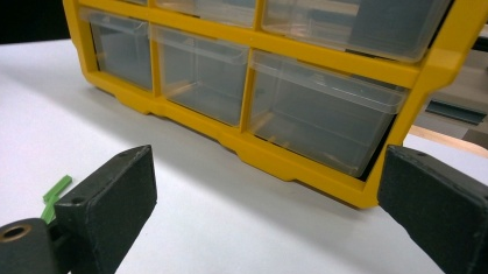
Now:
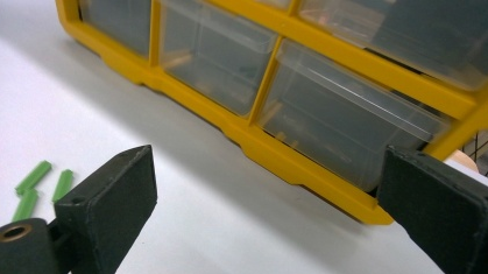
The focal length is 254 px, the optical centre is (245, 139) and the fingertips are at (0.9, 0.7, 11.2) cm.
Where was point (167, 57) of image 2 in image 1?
[169, 88]
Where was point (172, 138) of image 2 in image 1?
[175, 152]
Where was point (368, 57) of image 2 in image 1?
[326, 51]
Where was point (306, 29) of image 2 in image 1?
[272, 39]
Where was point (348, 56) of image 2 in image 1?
[310, 53]
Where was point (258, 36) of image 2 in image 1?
[234, 52]
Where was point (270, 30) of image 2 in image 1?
[244, 46]
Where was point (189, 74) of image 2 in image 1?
[189, 99]
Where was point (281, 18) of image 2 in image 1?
[248, 33]
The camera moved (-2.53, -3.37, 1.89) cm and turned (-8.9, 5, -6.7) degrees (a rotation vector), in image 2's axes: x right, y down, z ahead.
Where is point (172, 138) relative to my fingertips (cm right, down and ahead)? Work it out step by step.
Same point in image 1: (175, 152)
Lens distortion: small
Corrected for the turn = (175, 152) rotated by (8.9, -5, 6.7) degrees = (151, 102)
Shift in y = 102 - 138 = -36 px
Pixels from centre = 102 - 139 = -37 px
Depth = (focal length * move down - pixels from centre * move ahead) / shift = (254 * (-3.37) - (-37) * 1.89) / (-36) = (-855.98 - (-69.93)) / (-36) = -786.05 / (-36) = 21.8 cm
Right of the camera = (x - centre x) * depth / focal length = (172 - 245) * 21.8 / 254 = -6.3 cm
Down from the camera = (y - centre y) * depth / focal length = (138 - 139) * 21.8 / 254 = -0.1 cm
Offset = (right, down, depth) - fingertips = (-6.3, -0.1, 21.8) - (0.9, 0.7, 11.2) = (-7.2, -0.8, 10.6) cm
Between the fingers? no
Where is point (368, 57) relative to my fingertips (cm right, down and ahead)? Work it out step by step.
Same point in image 1: (326, 51)
Lens distortion: small
Corrected for the turn = (326, 51) rotated by (8.9, -5, 6.7) degrees = (319, 17)
Shift in x = 319 - 368 = -49 px
Pixels from centre = 319 - 245 = 74 px
Depth = (focal length * move right - pixels from centre * move ahead) / shift = (254 * (-2.53) - 74 * 1.89) / (-49) = (-642.62 - 139.86) / (-49) = -782.48 / (-49) = 16.0 cm
Right of the camera = (x - centre x) * depth / focal length = (368 - 245) * 16.0 / 254 = 7.7 cm
Down from the camera = (y - centre y) * depth / focal length = (57 - 139) * 16.0 / 254 = -5.2 cm
Offset = (right, down, depth) - fingertips = (7.7, -5.2, 16.0) - (0.9, 0.7, 11.2) = (6.8, -5.9, 4.8) cm
Between the fingers? no
